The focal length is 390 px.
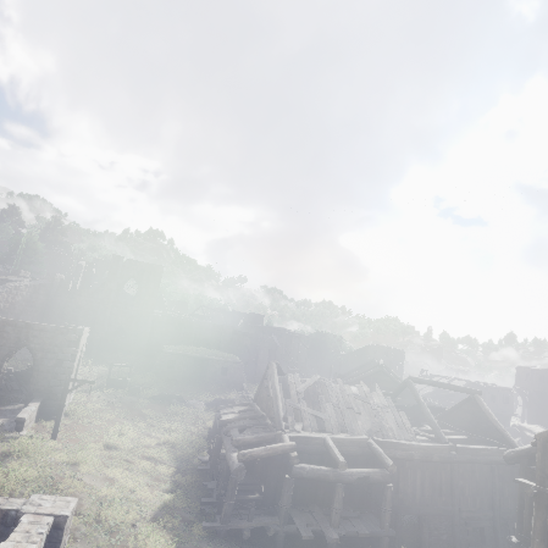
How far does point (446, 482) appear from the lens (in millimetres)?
19845

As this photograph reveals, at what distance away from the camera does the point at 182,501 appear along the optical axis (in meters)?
17.9

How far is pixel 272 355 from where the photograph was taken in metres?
60.5

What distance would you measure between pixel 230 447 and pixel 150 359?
87.4 ft

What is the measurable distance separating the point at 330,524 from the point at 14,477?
1260 cm

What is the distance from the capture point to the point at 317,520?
16.8 meters

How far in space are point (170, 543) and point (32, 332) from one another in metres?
16.9

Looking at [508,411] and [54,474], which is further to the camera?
[508,411]

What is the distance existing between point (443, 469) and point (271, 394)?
382 inches

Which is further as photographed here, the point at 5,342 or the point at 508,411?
the point at 508,411

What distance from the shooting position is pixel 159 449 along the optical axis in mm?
23203

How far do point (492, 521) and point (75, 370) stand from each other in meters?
26.5

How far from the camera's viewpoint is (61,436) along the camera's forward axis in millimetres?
22499

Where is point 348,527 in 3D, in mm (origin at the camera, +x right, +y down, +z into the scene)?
(3191, 10866, 16484)

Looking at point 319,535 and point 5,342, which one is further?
point 5,342

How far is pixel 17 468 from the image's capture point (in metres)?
15.8

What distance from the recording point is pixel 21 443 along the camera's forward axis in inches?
688

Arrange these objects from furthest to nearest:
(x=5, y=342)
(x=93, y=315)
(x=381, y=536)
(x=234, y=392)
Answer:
1. (x=93, y=315)
2. (x=234, y=392)
3. (x=5, y=342)
4. (x=381, y=536)

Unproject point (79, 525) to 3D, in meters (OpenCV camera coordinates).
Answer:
(-6.88, 8.98, 14.00)

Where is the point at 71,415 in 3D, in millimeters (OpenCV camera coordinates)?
(-13274, 9378, 25920)

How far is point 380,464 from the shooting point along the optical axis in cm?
1936

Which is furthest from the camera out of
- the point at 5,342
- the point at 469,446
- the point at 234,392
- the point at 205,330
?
the point at 205,330

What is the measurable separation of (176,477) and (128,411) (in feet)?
37.3
